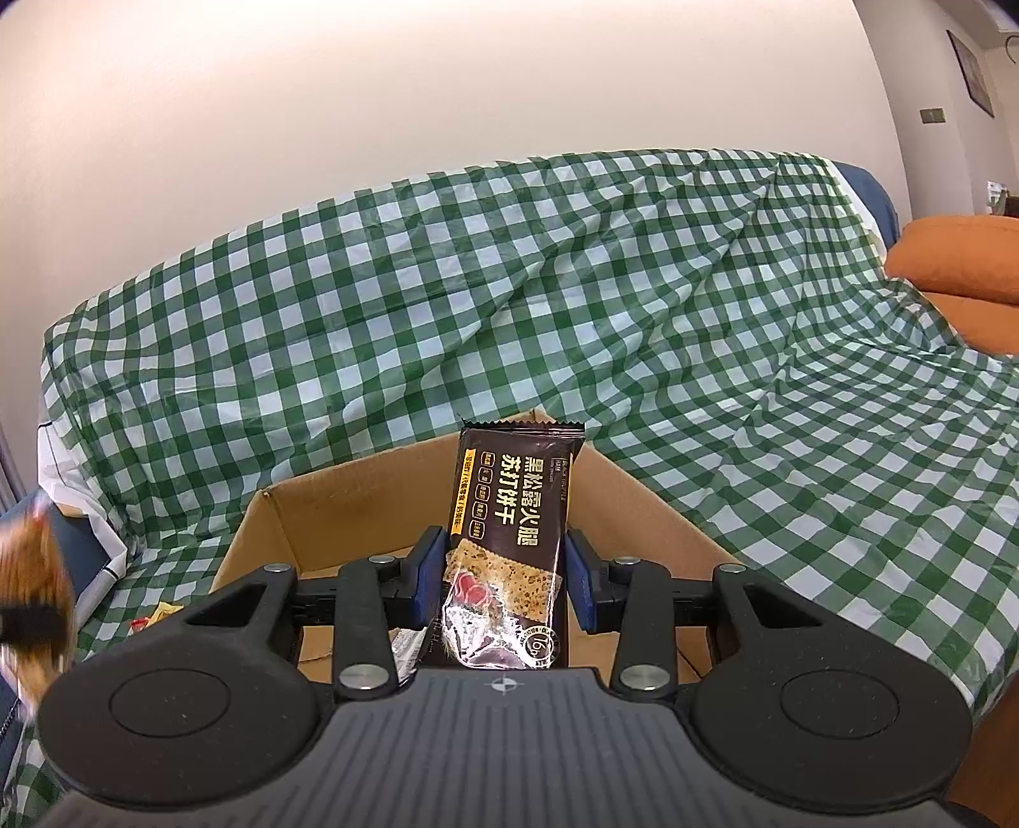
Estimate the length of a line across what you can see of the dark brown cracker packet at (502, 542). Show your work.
Real span ≈ 3.1 cm
Opposite edges: (450, 536), (559, 549)
Span in pixels = √((559 − 450)² + (549 − 536)²) = 110 px
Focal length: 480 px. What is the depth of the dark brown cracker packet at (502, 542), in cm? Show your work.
Distance from the camera = focal length × real span ÷ span in pixels = 480 × 3.1 ÷ 110 = 13.5 cm
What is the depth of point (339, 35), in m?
0.66
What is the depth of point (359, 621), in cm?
7.2
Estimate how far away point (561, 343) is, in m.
0.72
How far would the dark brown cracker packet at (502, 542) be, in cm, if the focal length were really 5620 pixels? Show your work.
Distance from the camera = focal length × real span ÷ span in pixels = 5620 × 3.1 ÷ 110 = 158.4 cm
